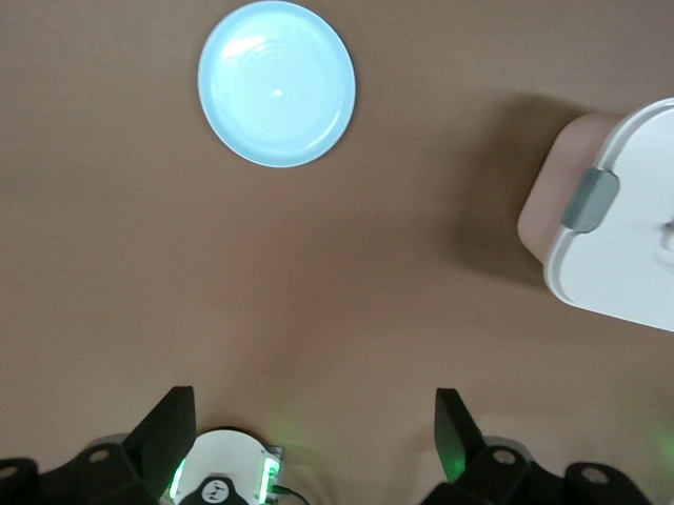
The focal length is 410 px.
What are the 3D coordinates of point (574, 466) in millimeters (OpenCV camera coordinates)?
(58, 52, 101)

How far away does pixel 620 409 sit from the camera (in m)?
0.762

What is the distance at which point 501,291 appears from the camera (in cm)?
64.0

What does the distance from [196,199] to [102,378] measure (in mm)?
358

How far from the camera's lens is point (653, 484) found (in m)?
0.856

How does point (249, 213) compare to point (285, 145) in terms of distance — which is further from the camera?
point (249, 213)

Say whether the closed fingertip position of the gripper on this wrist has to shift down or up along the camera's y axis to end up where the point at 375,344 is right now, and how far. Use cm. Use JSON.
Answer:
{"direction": "down", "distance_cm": 8.1}

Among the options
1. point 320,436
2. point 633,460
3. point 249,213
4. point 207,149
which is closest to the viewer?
point 207,149

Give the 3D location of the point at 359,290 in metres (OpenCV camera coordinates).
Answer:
(0.029, 0.052, 0.625)

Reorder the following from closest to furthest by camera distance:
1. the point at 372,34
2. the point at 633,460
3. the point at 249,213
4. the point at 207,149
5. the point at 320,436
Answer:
1. the point at 372,34
2. the point at 207,149
3. the point at 249,213
4. the point at 320,436
5. the point at 633,460

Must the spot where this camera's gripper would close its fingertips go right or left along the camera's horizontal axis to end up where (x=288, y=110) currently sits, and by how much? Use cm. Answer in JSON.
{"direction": "left", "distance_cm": 5.5}

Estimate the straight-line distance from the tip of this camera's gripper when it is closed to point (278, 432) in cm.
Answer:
63.3

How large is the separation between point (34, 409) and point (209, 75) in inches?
24.82

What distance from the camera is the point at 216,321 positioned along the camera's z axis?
2.073 feet

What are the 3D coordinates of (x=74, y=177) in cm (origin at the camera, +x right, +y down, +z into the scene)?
(-34.9, -10.5, 53.1)

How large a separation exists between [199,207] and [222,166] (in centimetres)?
6.7

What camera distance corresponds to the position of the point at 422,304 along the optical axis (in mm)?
641

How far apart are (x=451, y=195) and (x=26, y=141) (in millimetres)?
557

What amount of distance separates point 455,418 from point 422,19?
19.28 inches

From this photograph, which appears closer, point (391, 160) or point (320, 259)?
point (391, 160)

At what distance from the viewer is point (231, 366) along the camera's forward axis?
66.9cm

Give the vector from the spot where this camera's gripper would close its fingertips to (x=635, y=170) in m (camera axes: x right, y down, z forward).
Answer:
(0.310, -0.150, 0.246)

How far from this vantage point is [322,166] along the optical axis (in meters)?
0.545

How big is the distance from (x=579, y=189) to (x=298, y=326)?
0.425 meters

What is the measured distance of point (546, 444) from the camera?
788mm

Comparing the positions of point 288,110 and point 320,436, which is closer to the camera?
point 288,110

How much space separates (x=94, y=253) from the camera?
575mm
